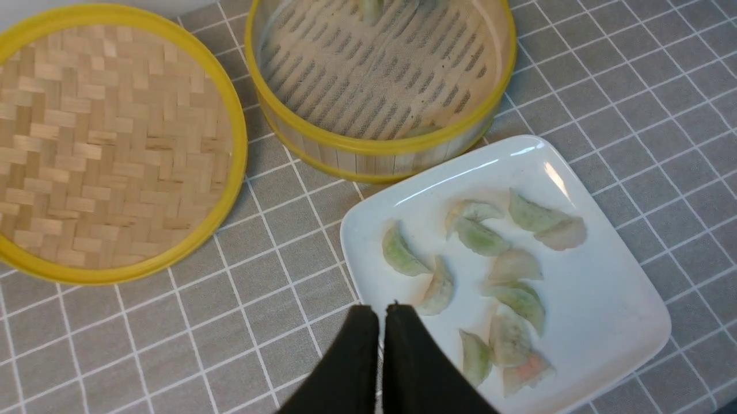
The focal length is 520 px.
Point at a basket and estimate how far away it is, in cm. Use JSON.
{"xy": [311, 39], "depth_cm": 54.2}
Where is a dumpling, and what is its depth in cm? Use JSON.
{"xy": [400, 257], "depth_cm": 45.4}
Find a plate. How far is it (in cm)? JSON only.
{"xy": [607, 324], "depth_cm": 45.2}
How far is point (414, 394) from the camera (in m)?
0.079
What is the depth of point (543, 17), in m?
0.594
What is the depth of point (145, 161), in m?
0.498
